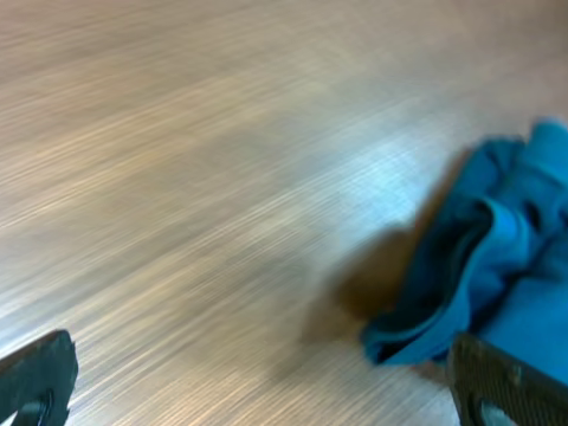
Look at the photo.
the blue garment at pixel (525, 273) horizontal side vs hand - Right.
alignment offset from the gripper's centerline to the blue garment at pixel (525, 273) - Right 148 mm, then down 53 mm.
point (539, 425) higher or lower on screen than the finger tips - Lower.
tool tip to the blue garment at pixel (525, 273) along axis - 108 mm.
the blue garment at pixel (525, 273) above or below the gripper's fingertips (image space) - Above.
